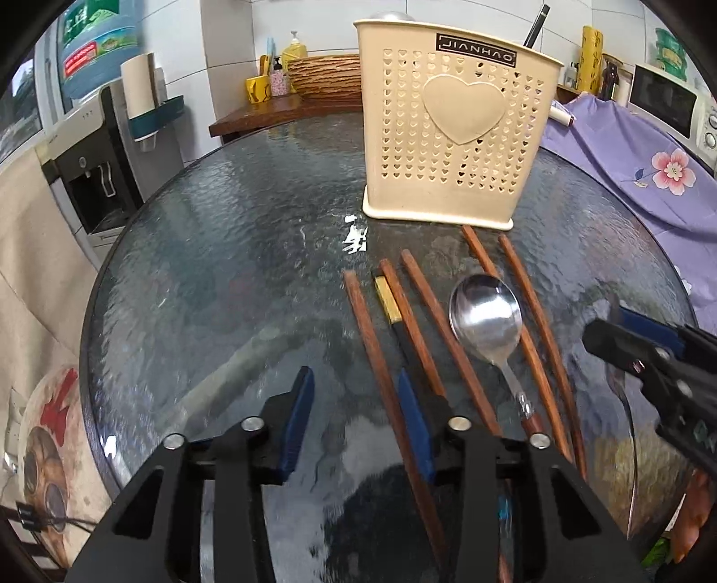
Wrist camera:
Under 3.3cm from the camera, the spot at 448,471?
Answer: nope
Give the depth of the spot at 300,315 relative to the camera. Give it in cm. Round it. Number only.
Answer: 16
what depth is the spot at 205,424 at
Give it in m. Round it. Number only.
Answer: 0.11
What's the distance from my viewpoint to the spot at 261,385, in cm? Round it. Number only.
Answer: 13
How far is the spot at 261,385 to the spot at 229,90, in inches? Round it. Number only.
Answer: 37
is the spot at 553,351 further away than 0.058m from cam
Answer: yep
